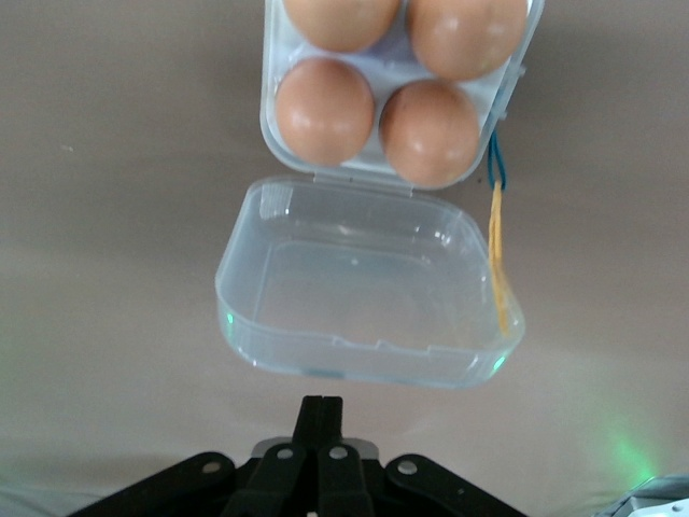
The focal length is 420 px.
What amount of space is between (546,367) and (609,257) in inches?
4.77

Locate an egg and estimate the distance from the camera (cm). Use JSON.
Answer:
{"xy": [325, 109], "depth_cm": 16.3}

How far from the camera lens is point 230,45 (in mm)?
192

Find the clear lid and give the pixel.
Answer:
(367, 285)

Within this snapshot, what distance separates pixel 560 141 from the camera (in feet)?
0.73

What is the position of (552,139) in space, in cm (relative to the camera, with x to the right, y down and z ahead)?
(11.0, -6.6, 22.2)

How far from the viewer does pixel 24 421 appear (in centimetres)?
39.9

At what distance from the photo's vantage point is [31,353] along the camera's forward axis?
1.096 feet

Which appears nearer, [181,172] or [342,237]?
[342,237]

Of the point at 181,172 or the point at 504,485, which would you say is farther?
the point at 504,485

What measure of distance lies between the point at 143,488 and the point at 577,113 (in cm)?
24.2

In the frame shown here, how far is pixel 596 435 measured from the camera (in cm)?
43.1

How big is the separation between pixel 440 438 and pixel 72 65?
427 mm

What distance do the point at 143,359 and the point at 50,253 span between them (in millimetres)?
114

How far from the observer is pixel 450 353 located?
12.6 centimetres

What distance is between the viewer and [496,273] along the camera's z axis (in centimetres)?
16.5

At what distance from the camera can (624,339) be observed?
12.99 inches

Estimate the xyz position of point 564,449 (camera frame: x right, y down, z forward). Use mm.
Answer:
(236, 203, 450)

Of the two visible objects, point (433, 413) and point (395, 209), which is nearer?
point (395, 209)
